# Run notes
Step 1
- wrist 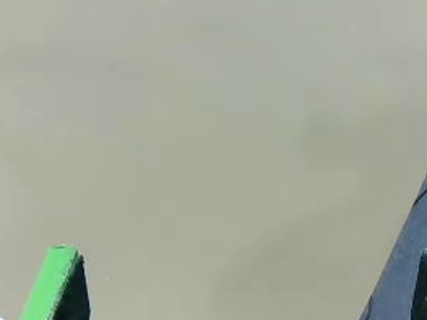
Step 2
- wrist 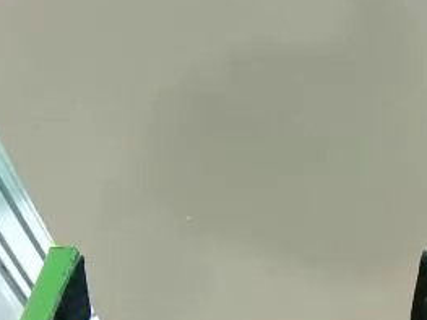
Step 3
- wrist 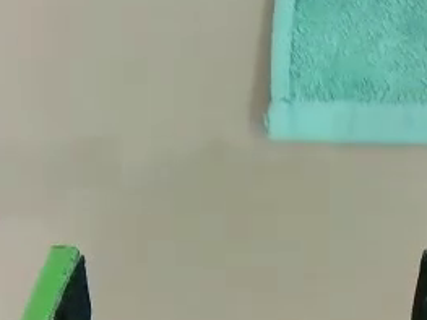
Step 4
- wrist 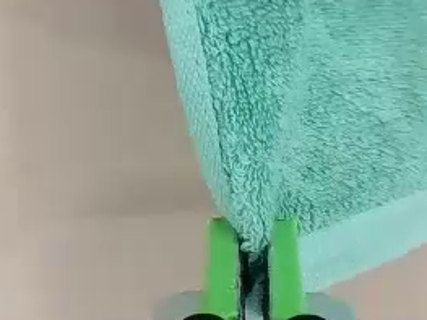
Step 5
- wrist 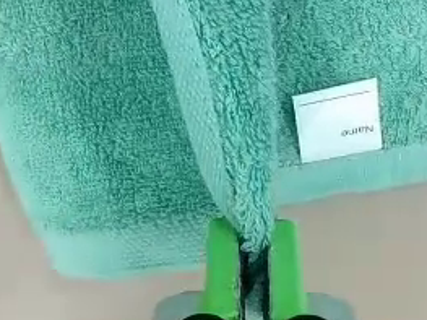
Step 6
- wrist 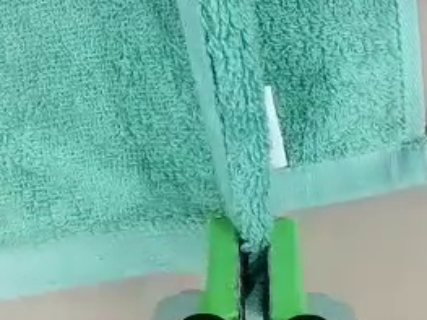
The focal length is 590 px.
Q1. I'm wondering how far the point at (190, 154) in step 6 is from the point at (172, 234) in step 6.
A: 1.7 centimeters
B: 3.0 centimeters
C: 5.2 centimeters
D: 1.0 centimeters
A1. B: 3.0 centimeters

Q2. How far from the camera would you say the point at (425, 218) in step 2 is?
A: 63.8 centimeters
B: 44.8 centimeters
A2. B: 44.8 centimeters

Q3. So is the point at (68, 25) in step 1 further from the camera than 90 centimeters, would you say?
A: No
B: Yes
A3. A: No

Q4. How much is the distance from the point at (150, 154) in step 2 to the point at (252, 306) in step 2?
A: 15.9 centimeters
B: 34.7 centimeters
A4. A: 15.9 centimeters

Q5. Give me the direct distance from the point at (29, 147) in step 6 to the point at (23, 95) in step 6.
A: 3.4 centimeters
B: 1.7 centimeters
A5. B: 1.7 centimeters

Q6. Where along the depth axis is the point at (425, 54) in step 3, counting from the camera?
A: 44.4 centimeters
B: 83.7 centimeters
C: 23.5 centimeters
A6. C: 23.5 centimeters

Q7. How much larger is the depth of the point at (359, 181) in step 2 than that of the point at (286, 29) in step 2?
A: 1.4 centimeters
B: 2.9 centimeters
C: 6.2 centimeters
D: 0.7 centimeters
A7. C: 6.2 centimeters

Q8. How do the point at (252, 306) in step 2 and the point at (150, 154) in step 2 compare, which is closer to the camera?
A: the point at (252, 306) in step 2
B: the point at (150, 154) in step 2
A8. B: the point at (150, 154) in step 2

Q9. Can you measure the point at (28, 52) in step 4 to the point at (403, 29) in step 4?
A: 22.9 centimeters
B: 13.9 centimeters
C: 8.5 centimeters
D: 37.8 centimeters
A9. B: 13.9 centimeters

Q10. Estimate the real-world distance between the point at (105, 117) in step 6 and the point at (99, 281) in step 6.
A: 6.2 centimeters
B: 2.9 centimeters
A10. A: 6.2 centimeters

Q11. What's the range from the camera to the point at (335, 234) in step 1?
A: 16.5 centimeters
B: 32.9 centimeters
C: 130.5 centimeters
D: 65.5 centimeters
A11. D: 65.5 centimeters

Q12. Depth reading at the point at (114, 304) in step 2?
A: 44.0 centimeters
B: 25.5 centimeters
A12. A: 44.0 centimeters

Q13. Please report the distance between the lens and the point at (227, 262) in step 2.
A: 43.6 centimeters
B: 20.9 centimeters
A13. A: 43.6 centimeters

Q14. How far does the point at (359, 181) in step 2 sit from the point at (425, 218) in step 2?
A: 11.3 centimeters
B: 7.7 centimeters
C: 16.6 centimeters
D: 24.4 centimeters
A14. B: 7.7 centimeters

